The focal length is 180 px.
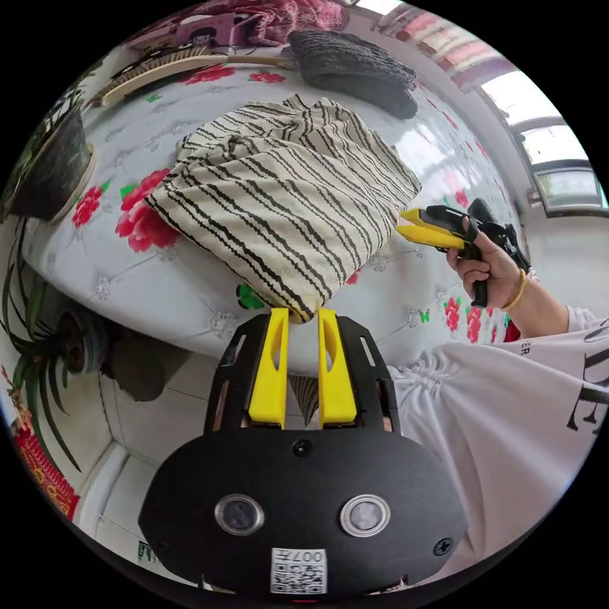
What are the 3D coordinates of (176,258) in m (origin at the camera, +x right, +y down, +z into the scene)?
(-0.138, -0.056, 0.156)

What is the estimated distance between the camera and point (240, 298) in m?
0.177

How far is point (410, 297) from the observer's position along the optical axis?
24.9 centimetres

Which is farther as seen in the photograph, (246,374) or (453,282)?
(453,282)

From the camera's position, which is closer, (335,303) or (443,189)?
(335,303)

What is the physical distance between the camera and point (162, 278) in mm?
152

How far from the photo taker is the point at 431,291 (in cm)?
26.6

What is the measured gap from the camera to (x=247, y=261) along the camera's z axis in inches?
5.32

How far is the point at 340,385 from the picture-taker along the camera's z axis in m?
0.072

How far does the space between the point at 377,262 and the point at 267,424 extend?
0.232 metres

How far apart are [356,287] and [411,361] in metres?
0.153

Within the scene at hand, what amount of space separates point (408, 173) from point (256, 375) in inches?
14.41

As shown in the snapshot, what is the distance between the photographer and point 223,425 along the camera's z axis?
0.183 ft

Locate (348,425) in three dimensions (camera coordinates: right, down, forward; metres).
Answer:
(0.017, 0.046, 0.061)

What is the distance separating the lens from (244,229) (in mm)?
134

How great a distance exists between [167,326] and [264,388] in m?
0.157

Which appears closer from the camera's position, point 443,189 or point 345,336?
point 345,336

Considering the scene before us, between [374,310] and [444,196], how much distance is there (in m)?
0.352

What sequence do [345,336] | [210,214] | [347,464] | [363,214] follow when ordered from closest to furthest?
[347,464], [345,336], [210,214], [363,214]

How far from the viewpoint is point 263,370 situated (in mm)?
77

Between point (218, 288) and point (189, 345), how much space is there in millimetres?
71

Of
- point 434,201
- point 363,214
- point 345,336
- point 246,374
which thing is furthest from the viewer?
point 434,201

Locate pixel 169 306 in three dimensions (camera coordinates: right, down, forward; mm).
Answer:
(-143, -5, 155)
